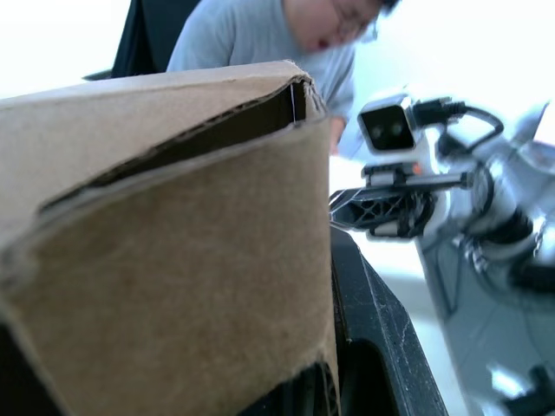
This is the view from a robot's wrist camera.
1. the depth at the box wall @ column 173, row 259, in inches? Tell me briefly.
Maybe 2.0 inches.
